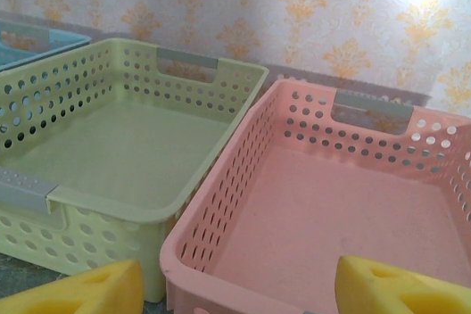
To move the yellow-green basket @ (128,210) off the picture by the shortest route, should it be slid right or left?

left

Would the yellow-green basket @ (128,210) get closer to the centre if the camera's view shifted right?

no

